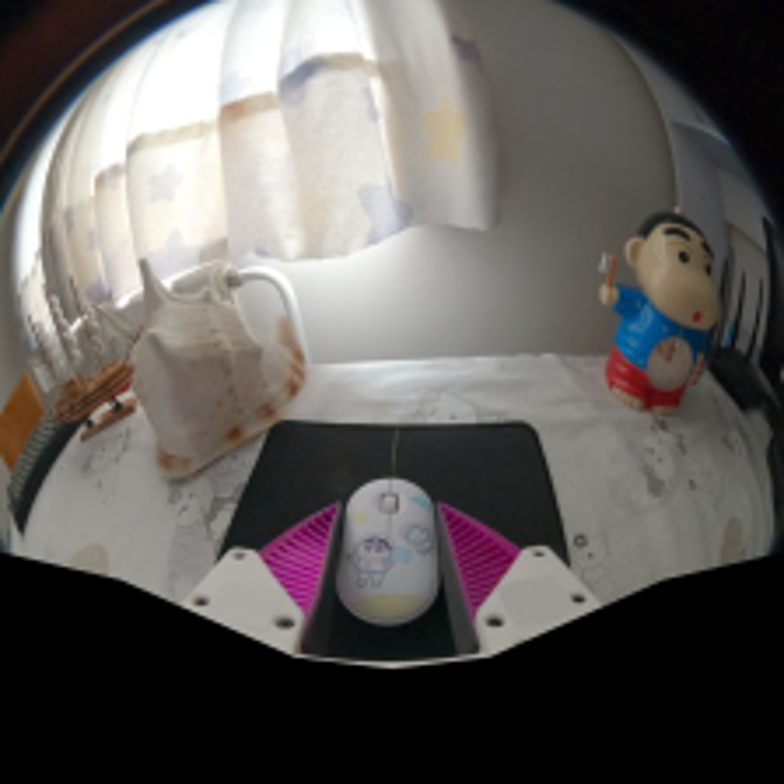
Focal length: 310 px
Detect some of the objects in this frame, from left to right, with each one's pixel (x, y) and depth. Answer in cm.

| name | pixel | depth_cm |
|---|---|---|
| large conch shell | [204, 386] | 22.3 |
| black mouse pad | [498, 474] | 22.7 |

